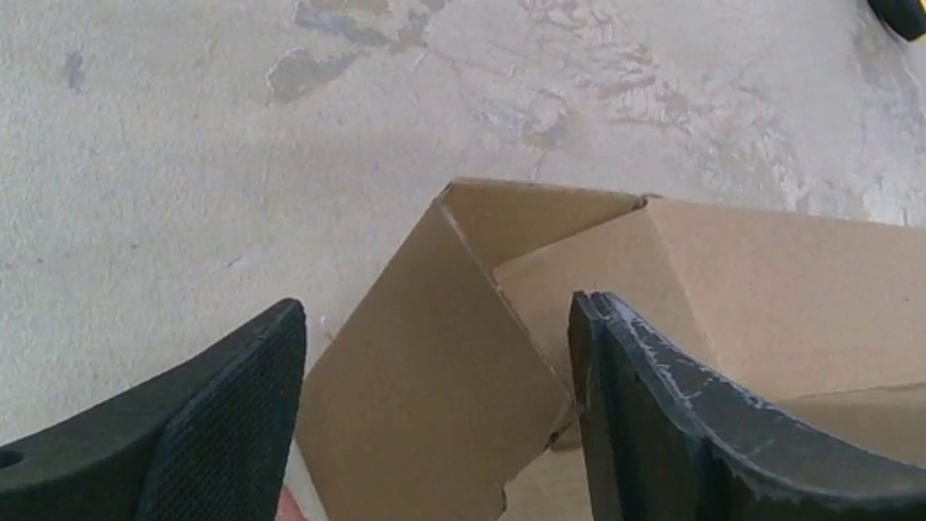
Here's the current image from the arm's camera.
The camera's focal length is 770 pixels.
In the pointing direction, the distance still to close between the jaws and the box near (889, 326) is 3 cm.
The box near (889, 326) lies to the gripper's right.
